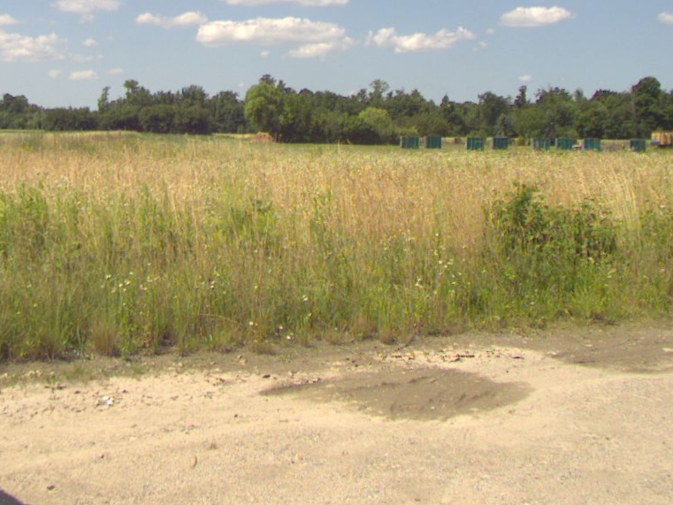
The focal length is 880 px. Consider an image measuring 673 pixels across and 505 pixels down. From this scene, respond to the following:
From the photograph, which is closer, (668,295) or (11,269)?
(11,269)

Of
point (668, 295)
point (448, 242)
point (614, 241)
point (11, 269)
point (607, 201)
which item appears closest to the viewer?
point (11, 269)

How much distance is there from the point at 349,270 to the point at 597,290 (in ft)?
7.84

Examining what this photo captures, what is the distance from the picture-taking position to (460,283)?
8.28m

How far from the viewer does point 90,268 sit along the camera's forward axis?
7131mm

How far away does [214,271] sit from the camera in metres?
7.33

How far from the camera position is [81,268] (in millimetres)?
7010

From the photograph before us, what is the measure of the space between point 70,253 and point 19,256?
71 centimetres

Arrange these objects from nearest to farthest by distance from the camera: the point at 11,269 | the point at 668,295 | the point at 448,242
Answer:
the point at 11,269, the point at 448,242, the point at 668,295

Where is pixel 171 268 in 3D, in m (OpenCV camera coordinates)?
(-1.47, 0.15, 7.83)

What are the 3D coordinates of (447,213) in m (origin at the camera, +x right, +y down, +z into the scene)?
(0.96, -0.36, 8.48)

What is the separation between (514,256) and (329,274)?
8.04ft

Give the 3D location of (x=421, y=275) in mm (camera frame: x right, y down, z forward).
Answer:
(653, 170, 7681)

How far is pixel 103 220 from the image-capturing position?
323 inches

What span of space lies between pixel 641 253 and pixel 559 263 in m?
1.44

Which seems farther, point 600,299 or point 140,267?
point 600,299

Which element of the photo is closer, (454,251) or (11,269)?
(11,269)

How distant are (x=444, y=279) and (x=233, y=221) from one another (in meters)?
2.15

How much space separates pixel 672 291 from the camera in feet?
31.3

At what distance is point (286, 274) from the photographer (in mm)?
7437

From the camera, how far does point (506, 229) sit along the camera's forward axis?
891cm

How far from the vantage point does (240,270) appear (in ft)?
23.8

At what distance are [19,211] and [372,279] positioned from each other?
11.1 feet
